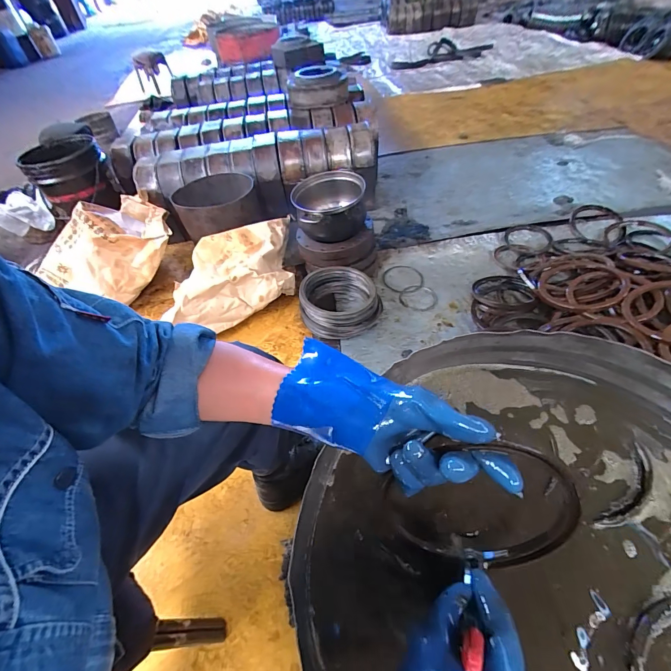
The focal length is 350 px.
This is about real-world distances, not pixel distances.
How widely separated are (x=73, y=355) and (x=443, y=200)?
1509 mm

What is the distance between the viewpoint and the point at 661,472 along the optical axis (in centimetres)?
45.2

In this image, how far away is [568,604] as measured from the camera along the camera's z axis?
1.213 ft

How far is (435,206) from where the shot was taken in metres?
1.424

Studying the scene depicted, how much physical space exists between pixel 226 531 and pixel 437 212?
4.285 feet

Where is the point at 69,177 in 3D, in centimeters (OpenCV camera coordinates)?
(-110.0, -65.1, 142.7)

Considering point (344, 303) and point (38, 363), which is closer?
point (38, 363)

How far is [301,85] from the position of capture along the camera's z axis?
1.660 m

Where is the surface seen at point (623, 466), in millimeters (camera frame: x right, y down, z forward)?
(382, 174, 459)

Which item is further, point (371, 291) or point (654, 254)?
point (654, 254)

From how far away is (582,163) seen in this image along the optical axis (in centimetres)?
171.2

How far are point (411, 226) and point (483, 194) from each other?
494 mm

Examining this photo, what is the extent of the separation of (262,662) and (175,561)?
24.8 cm

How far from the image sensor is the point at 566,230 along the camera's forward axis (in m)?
1.234

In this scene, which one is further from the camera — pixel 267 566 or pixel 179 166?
pixel 179 166

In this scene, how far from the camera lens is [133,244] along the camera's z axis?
1151 millimetres

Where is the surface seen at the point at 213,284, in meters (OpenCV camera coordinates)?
(-0.345, -0.145, 0.979)

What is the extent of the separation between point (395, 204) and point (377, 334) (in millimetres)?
747

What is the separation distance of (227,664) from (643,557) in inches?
25.48

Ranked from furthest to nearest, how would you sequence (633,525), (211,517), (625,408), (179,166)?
(179,166)
(211,517)
(625,408)
(633,525)

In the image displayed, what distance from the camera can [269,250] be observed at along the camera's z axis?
1.066 meters

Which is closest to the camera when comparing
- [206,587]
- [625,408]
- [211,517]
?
[625,408]

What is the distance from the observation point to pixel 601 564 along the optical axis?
0.392m
